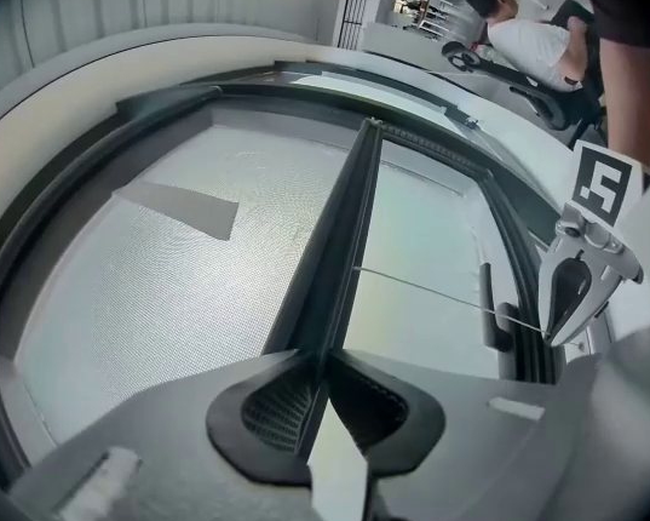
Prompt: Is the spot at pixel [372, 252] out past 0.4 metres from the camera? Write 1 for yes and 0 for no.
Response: 0

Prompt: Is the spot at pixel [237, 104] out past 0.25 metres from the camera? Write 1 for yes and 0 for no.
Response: 1

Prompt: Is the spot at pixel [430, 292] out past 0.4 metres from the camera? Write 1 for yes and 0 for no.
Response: 0

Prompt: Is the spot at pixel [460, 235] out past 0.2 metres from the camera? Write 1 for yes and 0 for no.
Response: 1

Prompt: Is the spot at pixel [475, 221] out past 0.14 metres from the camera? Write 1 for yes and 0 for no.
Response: 1

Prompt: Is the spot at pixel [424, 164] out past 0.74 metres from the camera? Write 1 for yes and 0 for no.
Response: 0

